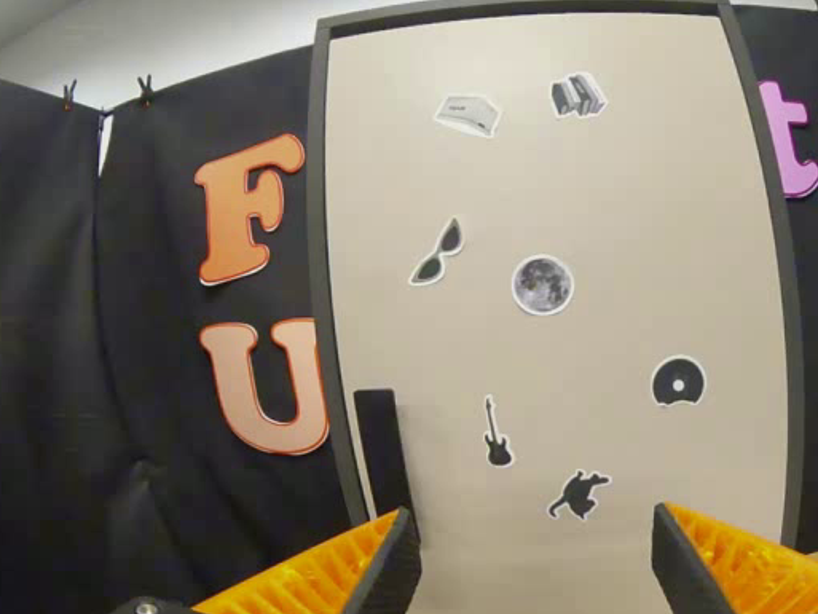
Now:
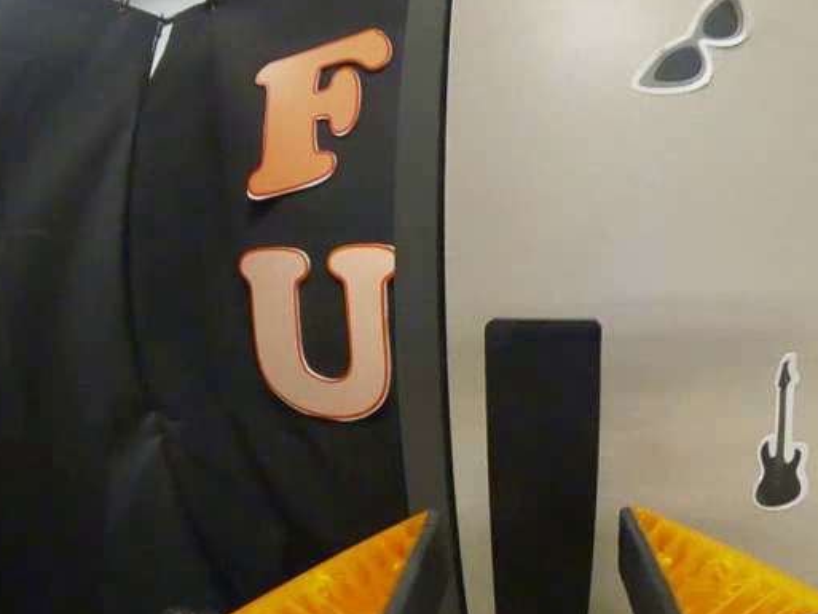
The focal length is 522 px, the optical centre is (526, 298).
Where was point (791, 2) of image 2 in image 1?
[492, 214]
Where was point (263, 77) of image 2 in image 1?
[201, 177]
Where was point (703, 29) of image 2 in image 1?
[441, 246]
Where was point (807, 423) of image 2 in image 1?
[505, 425]
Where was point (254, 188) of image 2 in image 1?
[205, 276]
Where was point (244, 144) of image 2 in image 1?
[191, 233]
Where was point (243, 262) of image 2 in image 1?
[202, 335]
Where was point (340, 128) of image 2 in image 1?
[269, 224]
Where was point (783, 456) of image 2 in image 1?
[497, 441]
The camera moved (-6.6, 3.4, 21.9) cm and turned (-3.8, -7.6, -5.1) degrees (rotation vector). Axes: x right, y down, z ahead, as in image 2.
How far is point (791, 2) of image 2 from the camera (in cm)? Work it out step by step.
Match in image 1: (492, 214)
Lens distortion: too large to triangulate
Depth ~ 14.1 cm
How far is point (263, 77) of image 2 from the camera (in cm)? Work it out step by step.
Match in image 1: (201, 177)
Lens distortion: too large to triangulate
Depth ~ 77.1 cm
